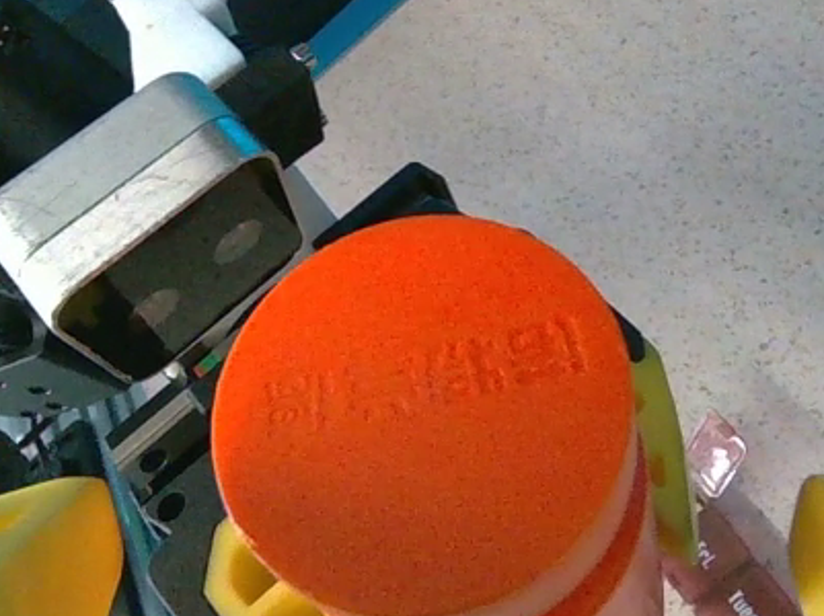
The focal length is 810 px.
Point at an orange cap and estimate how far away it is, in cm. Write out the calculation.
Location: (426, 397)
Endpoints: (273, 568), (574, 268)
Apparent size = √((574 − 273)² + (568 − 268)²) = 425 px
Physical size ≈ 4.5 cm
Distance = focal length × physical size / apparent size = 810 × 4.5 / 425 = 8.6 cm
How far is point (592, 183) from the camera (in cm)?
53.8
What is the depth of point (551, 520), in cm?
7.1
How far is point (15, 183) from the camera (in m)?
0.120
